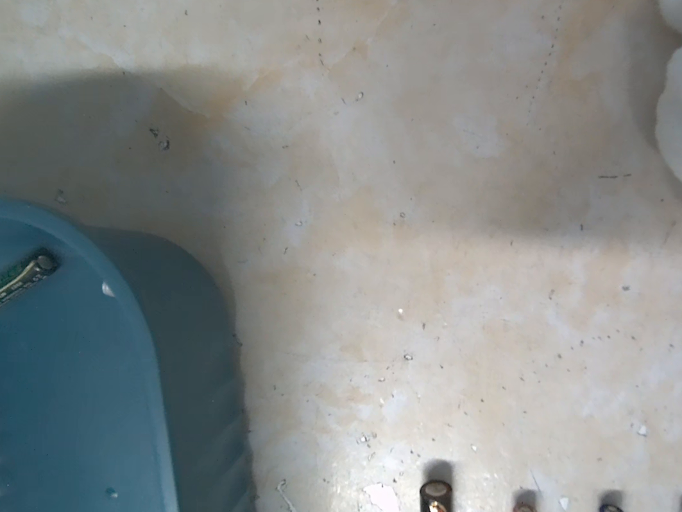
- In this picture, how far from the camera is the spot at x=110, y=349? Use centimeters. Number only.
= 20.7
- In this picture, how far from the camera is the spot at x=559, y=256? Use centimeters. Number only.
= 16.3
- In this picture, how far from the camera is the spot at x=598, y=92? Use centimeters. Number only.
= 15.9
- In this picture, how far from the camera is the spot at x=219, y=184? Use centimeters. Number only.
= 19.5
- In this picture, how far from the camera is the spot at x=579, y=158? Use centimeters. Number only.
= 16.1
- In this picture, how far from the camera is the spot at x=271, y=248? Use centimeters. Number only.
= 19.1
